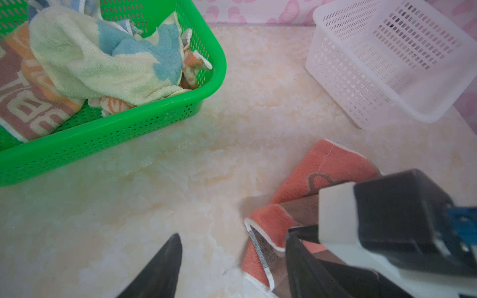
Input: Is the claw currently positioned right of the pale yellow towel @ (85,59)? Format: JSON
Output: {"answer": true}
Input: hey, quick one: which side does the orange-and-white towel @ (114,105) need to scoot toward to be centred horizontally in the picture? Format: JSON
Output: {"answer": "right"}
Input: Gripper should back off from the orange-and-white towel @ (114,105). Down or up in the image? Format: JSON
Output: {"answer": "down"}
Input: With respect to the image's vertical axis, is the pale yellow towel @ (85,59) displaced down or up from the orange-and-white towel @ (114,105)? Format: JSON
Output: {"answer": "up"}
